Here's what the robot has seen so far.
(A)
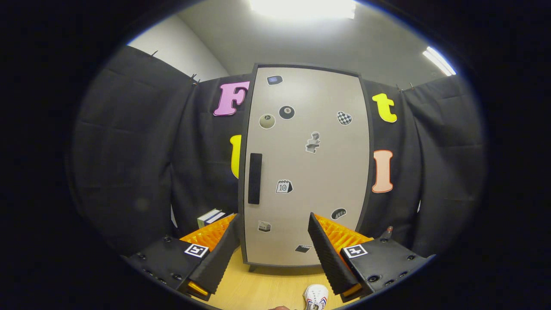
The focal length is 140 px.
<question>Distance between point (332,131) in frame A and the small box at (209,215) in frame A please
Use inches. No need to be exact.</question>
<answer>About 25 inches</answer>
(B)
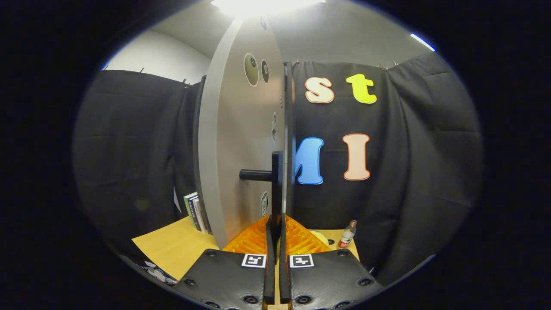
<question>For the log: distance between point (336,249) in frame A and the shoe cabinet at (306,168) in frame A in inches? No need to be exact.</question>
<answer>About 11 inches</answer>
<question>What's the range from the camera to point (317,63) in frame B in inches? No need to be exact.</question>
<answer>About 25 inches</answer>
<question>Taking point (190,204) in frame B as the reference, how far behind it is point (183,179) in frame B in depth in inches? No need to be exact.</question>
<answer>About 12 inches</answer>
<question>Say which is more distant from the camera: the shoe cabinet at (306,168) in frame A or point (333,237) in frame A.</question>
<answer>The shoe cabinet at (306,168) in frame A</answer>
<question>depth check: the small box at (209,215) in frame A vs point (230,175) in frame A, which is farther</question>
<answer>Point (230,175) in frame A</answer>
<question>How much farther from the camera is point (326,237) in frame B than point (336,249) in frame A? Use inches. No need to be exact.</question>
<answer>22 inches</answer>
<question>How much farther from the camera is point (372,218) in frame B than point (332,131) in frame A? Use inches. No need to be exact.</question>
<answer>10 inches</answer>
